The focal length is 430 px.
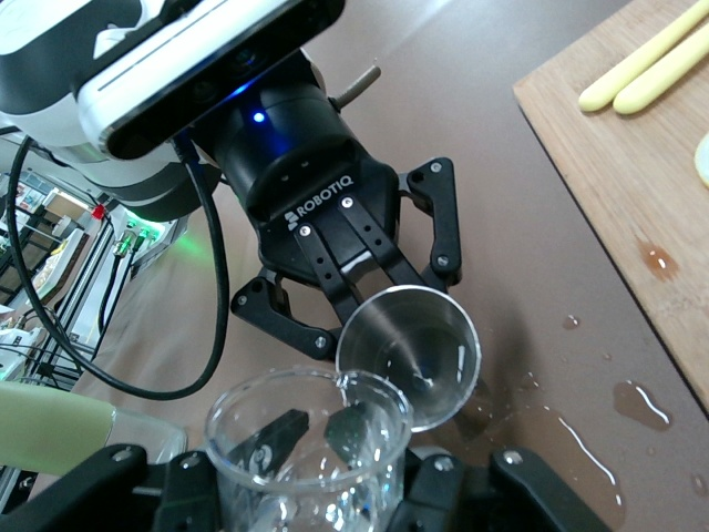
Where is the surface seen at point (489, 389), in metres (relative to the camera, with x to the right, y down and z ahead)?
(0.081, 0.074, 0.262)

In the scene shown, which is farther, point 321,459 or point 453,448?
point 453,448

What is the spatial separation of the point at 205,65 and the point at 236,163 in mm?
68

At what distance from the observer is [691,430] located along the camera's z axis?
0.616 feet

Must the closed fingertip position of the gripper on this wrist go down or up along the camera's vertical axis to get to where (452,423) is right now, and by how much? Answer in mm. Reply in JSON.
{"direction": "down", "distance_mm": 37}

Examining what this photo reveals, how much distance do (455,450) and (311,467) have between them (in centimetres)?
15.2

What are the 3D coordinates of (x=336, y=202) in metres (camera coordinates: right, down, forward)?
(-0.011, -0.033, 0.217)

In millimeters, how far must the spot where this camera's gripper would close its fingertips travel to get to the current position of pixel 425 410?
48

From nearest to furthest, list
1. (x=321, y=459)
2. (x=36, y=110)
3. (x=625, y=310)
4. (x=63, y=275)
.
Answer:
(x=321, y=459), (x=36, y=110), (x=625, y=310), (x=63, y=275)

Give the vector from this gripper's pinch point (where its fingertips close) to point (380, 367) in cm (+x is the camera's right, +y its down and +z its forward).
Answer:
(2.2, -1.4, 3.6)

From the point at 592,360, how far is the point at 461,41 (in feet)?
1.360

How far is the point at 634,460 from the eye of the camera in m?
0.196

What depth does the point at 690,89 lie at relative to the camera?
0.250m

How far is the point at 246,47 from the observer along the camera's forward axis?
0.144m

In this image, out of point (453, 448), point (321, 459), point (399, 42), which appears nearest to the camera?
point (321, 459)

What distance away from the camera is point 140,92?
0.460 ft

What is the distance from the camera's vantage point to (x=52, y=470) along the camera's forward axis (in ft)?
1.266

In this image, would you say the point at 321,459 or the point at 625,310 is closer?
the point at 321,459

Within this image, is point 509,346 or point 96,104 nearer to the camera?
point 96,104

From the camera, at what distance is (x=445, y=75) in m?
0.482

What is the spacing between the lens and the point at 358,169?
0.218 m

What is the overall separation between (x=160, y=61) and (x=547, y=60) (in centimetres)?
35.2

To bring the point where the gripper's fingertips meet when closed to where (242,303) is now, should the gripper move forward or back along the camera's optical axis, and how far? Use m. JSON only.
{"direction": "forward", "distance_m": 0.064}

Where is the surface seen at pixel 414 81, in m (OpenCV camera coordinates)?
(0.071, -0.230, 0.527)

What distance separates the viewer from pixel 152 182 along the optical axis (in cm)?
26.1

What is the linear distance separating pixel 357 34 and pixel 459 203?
546mm

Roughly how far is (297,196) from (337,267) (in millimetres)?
45
